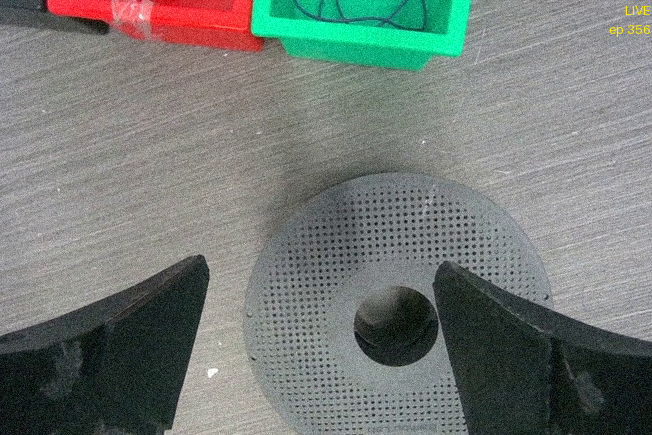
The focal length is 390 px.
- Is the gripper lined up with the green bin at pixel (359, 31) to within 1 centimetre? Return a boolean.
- false
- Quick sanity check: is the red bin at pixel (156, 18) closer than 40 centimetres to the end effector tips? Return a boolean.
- true
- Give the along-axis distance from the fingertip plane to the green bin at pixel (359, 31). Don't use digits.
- fourteen centimetres
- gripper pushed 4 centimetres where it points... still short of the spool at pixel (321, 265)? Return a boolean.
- true
